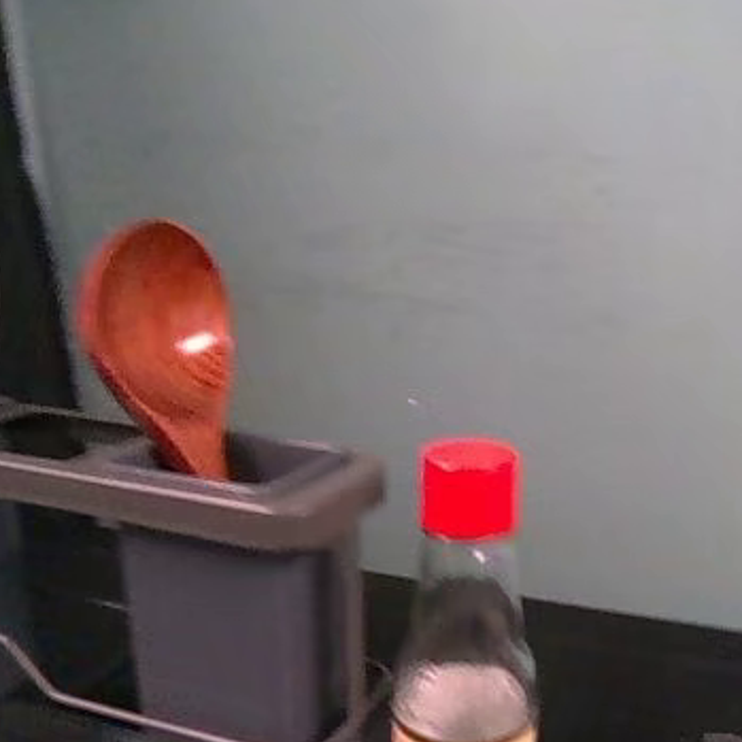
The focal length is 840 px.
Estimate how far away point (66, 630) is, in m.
0.487
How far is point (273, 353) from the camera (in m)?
0.872
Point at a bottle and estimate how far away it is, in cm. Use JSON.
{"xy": [464, 704], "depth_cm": 24.9}
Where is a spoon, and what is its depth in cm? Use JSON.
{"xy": [152, 294], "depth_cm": 27.3}
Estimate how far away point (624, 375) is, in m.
0.773
